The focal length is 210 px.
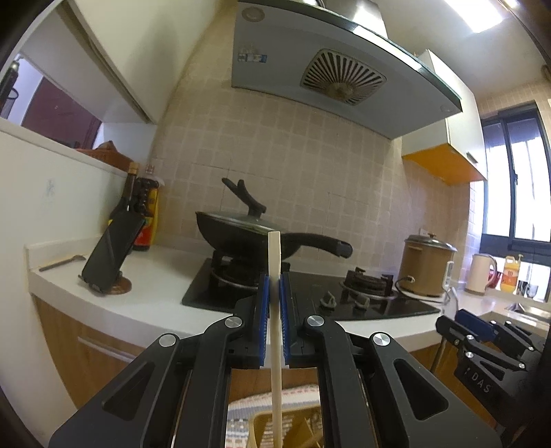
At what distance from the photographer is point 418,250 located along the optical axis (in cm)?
73.9

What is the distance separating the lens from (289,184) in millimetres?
884

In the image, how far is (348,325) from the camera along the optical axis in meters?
0.384

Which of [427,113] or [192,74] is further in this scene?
[192,74]

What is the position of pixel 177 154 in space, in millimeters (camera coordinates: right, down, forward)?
(-408, -311, 784)

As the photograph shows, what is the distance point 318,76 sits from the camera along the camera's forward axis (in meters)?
0.685

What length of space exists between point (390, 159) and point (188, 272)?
1.089 m

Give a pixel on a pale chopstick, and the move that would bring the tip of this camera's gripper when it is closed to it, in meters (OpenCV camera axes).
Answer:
[273,276], offset (0.000, -0.006, -0.004)

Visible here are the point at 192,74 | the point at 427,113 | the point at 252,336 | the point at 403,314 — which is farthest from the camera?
the point at 192,74

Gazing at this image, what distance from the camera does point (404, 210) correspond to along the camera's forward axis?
101.8cm

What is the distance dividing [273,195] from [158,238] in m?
0.520

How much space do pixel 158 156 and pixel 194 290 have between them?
25.66 inches

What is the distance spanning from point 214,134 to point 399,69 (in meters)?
0.776

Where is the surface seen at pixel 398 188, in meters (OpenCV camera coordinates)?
(0.676, -0.221, 1.001)

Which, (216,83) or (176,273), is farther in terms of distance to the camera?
(216,83)

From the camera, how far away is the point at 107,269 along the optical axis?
27.1cm

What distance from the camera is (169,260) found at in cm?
60.2

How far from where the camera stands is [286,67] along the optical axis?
26.00 inches
